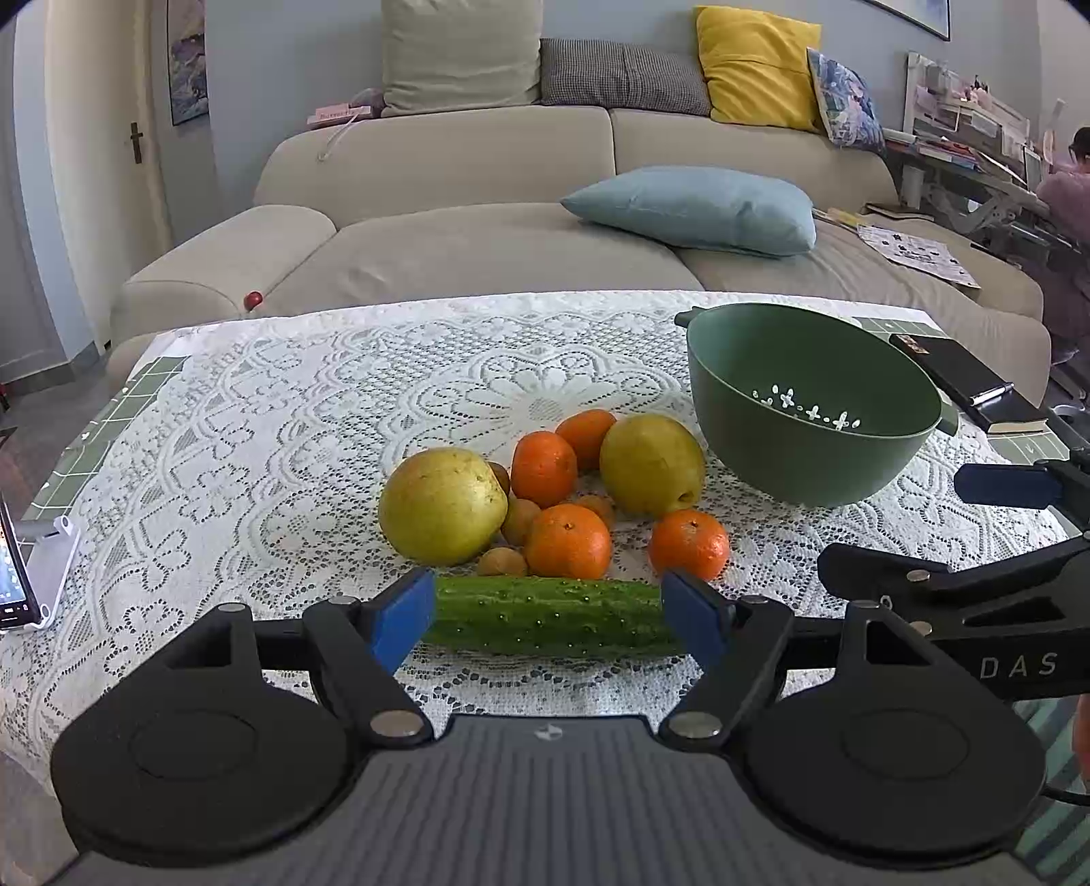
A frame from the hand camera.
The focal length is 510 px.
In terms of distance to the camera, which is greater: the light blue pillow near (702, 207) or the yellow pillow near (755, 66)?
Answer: The yellow pillow
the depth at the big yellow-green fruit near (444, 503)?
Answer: 25.3 centimeters
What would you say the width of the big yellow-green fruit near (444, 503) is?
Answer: 6.7 centimeters
